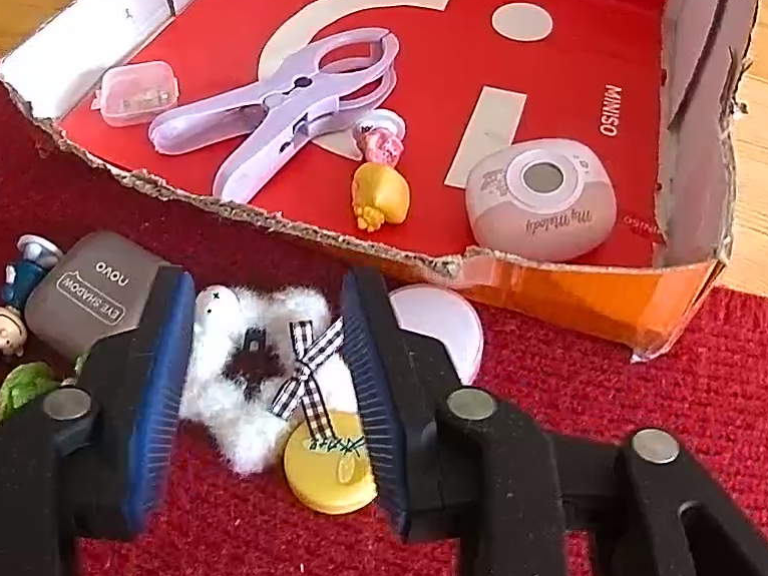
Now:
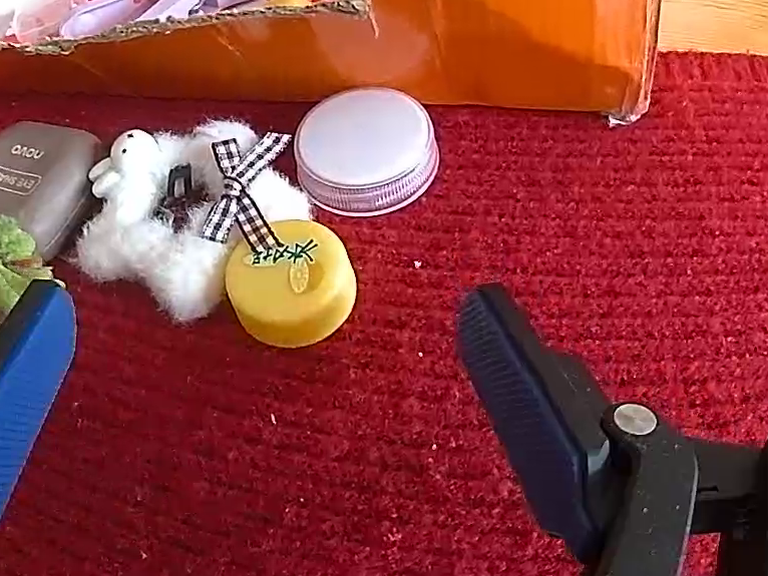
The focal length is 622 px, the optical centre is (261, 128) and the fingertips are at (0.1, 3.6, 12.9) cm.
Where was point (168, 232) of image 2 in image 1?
[240, 399]
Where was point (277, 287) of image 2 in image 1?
[327, 474]
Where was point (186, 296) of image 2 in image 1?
[248, 456]
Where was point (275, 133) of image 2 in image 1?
[346, 317]
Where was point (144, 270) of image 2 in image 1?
[215, 428]
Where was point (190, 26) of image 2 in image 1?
[293, 228]
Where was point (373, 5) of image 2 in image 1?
[464, 266]
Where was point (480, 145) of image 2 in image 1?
[518, 357]
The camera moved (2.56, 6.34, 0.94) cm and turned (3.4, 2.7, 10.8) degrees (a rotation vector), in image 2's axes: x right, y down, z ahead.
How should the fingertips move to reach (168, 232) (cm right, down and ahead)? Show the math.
Match in image 1: (240, 399)
Lens distortion: too large to triangulate
Depth ≈ 15.6 cm
Right of the camera = (x − centre x) × depth / focal length = (168 − 261) × 15.6 / 622 = -2.3 cm
Down from the camera = (y − centre y) × depth / focal length = (232 − 128) × 15.6 / 622 = 2.6 cm
Offset = (right, down, depth) − fingertips = (-2.3, 2.6, 15.6) − (0.1, 3.6, 12.9) = (-2.4, -1.0, 2.7) cm
Between the fingers? no
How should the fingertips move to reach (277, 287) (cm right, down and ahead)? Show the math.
Match in image 1: (327, 474)
Lens distortion: too large to triangulate
Depth ≈ 13.7 cm
Right of the camera = (x − centre x) × depth / focal length = (277 − 261) × 13.7 / 622 = 0.4 cm
Down from the camera = (y − centre y) × depth / focal length = (287 − 128) × 13.7 / 622 = 3.5 cm
Offset = (right, down, depth) − fingertips = (0.4, 3.5, 13.7) − (0.1, 3.6, 12.9) = (0.3, -0.1, 0.8) cm
Between the fingers? maybe
